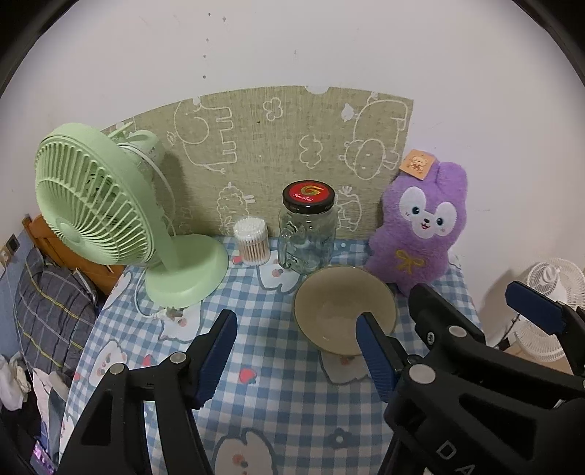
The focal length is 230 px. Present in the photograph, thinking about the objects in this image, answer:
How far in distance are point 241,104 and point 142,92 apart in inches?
7.36

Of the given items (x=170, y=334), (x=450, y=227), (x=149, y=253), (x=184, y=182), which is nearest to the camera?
(x=149, y=253)

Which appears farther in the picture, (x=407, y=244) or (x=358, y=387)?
(x=407, y=244)

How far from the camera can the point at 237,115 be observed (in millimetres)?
278

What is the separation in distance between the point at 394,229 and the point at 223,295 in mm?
282

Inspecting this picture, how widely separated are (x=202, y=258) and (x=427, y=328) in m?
0.38

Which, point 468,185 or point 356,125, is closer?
point 356,125

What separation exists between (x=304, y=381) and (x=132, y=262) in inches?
10.54

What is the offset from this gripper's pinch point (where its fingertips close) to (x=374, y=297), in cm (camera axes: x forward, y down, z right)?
(14.6, 2.0, 10.4)

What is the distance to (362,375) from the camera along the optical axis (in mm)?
254

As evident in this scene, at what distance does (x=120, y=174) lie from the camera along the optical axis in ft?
0.46

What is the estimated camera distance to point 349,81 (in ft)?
0.76

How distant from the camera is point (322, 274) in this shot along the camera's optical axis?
0.29 metres

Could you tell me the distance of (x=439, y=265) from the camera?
11.37 inches

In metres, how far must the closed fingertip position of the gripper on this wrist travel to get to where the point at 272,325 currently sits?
0.20

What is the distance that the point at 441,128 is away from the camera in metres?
0.25

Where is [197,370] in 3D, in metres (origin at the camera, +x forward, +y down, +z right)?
(0.071, 0.043, -0.037)

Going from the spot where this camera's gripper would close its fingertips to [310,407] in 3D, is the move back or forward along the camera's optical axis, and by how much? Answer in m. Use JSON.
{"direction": "forward", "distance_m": 0.099}

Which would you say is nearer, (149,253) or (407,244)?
(149,253)

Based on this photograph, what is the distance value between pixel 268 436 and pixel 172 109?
1.590 ft

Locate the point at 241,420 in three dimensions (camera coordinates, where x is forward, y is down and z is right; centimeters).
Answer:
(21.6, 20.2, -6.5)

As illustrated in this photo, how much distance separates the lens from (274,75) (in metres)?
0.23

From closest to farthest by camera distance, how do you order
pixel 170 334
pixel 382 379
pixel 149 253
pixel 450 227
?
1. pixel 382 379
2. pixel 149 253
3. pixel 450 227
4. pixel 170 334

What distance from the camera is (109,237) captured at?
0.551 ft

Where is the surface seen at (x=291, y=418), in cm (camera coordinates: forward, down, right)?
(21.9, 19.6, -0.5)

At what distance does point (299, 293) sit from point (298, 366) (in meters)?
0.10

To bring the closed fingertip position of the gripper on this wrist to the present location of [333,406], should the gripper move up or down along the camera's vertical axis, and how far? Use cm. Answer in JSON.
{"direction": "down", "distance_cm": 15.1}
